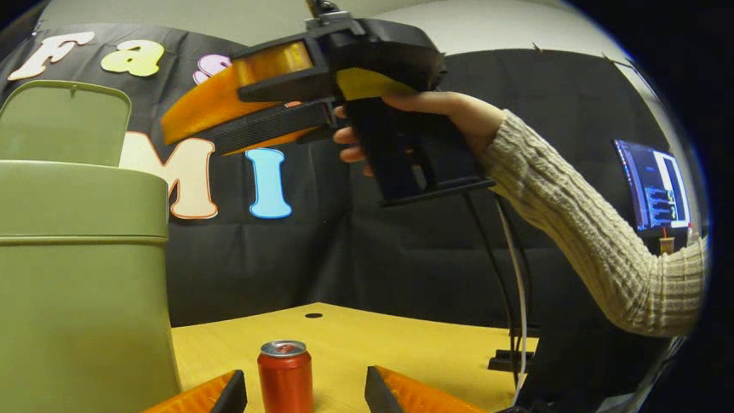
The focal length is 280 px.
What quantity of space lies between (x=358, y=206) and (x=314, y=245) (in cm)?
26.7

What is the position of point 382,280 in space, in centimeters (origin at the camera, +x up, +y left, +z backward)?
(-32.5, -7.0, -103.8)

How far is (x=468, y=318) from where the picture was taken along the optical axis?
90.4 cm

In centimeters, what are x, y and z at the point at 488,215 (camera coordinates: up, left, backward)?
(-2.0, -45.9, -95.8)

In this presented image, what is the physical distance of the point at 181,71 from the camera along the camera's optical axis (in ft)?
2.24

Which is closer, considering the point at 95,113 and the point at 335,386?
the point at 95,113

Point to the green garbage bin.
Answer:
(47, 280)

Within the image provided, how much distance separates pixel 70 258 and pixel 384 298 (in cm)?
105.1

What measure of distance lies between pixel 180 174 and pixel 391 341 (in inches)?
29.06

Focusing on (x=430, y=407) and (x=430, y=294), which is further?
(x=430, y=294)

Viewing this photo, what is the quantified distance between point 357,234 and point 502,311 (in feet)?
2.24

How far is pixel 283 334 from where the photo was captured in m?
0.55

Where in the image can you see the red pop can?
(285,382)

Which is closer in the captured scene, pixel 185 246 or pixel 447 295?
pixel 185 246

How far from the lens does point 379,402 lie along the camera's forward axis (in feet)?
0.33

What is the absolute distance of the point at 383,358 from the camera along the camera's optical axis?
0.41 m

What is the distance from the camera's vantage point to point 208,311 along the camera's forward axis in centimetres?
62.3

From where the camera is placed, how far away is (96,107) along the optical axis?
0.18m

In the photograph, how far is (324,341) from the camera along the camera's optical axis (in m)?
0.50
